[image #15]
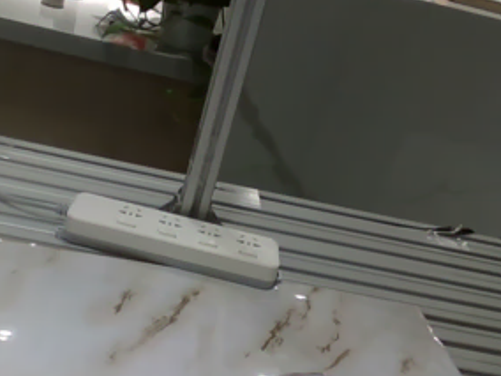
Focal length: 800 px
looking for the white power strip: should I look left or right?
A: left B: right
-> A
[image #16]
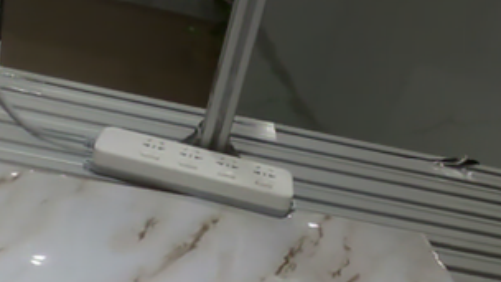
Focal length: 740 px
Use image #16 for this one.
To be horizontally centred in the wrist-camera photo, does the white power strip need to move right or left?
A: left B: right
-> B
